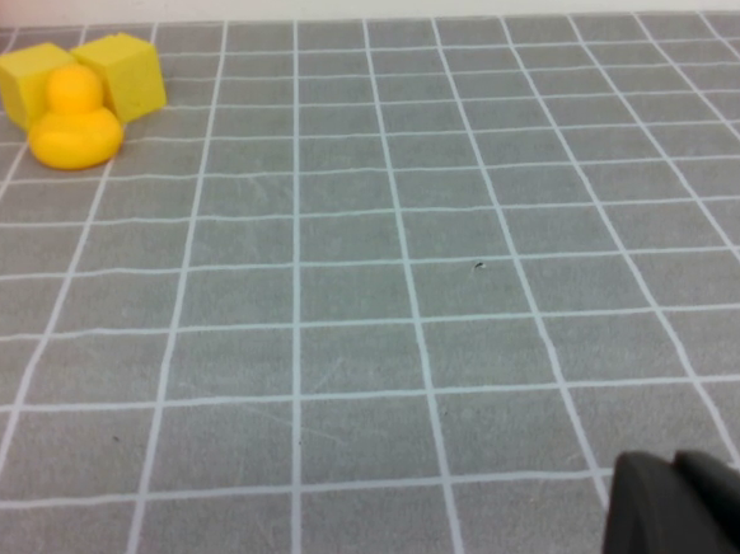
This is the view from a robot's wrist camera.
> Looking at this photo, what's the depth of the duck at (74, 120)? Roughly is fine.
roughly 16 in
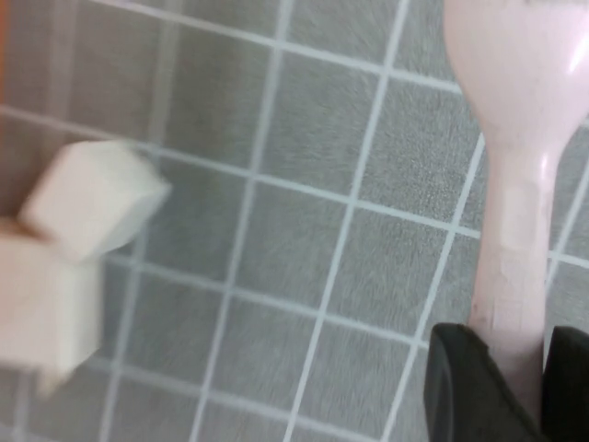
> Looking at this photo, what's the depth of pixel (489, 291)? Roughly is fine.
roughly 5 in
